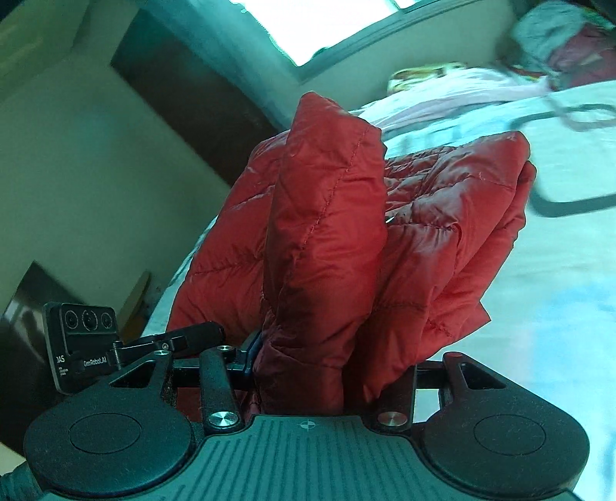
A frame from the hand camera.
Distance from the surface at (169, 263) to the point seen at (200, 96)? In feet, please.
around 5 ft
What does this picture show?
A black gripper holds a red quilted, puffy piece of fabric above a bed with a light-coloured cover, with a window and more cloth in the background.
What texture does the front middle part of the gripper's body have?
Parallel ridges
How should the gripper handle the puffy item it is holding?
Grip it firmly but gently so the soft fabric doesn't slip, snag or tear.
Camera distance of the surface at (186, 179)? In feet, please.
around 8 ft
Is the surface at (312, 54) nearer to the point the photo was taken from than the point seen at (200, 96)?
yes
